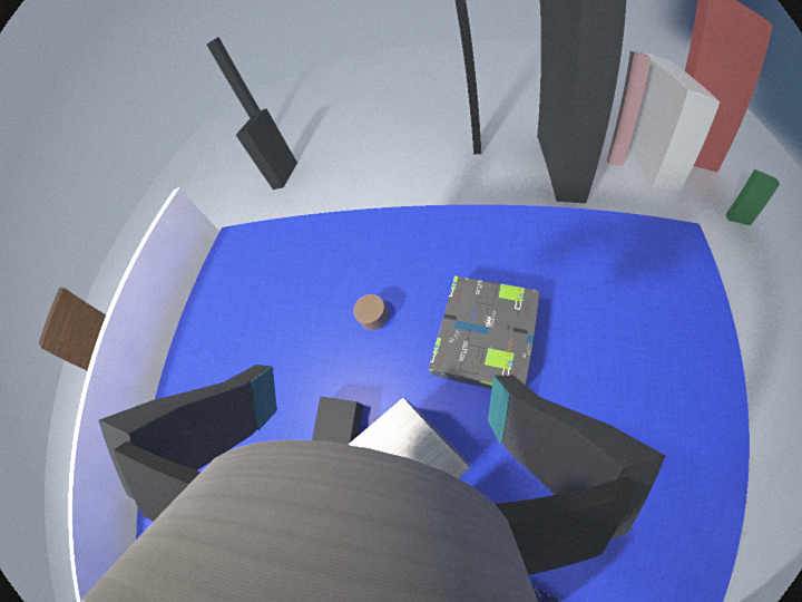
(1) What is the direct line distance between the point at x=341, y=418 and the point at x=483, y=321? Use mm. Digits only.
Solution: 161
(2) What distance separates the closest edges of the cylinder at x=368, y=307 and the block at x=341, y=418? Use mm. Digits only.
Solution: 81
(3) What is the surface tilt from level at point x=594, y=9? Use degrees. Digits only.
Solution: 90
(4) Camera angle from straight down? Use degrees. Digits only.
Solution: 31
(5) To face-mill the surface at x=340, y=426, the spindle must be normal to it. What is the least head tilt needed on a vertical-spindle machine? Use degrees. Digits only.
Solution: 0
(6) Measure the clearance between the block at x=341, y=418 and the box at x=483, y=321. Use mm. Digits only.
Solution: 74
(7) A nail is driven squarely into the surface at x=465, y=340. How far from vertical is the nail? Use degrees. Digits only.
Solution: 0
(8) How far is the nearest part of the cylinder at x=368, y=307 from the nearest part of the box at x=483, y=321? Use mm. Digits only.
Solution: 63
